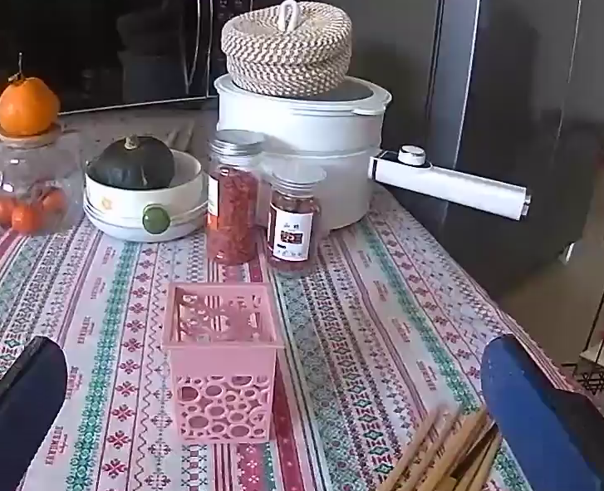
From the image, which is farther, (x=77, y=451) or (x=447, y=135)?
(x=447, y=135)

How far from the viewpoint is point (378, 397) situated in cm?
42.4

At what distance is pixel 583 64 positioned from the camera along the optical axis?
3.191ft

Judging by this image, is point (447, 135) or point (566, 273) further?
point (566, 273)

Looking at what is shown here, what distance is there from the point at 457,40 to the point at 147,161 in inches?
18.90

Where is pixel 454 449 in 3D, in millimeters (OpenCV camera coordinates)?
(118, 157, 360)

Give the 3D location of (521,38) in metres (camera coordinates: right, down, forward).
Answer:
(0.375, -0.339, 0.757)

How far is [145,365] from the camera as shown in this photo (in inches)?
16.93

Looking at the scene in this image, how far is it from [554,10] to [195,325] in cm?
85.4

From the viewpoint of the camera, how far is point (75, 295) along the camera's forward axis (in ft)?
1.651

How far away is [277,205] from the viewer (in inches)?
21.78

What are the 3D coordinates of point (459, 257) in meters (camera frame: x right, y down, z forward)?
(0.285, 0.025, 0.898)

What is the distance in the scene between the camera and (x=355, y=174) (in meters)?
0.646

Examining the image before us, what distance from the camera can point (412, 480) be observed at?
13.26 inches

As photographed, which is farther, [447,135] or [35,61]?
[447,135]

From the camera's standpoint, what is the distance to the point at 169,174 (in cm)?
62.3

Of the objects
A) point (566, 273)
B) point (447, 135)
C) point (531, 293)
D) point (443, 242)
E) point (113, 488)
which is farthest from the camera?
point (566, 273)

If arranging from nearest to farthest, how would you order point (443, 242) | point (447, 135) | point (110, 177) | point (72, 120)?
point (110, 177), point (72, 120), point (447, 135), point (443, 242)

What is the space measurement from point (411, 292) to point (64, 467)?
1.340ft

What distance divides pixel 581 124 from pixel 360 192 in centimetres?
75.2

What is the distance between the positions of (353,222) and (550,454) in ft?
2.102

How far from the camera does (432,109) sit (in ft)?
2.527

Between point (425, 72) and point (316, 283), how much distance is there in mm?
402
